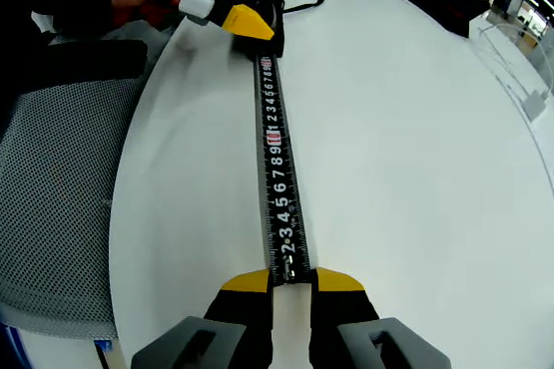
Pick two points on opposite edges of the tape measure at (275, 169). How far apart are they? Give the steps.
Physical span: about 2.4 cm
Edges: (259, 172), (294, 167)
Apparent span = sqrt((294 - 259)^2 + (172 - 167)^2) = 35 px
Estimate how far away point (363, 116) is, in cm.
17.0
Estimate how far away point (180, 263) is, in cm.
12.6
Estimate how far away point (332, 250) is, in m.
0.128
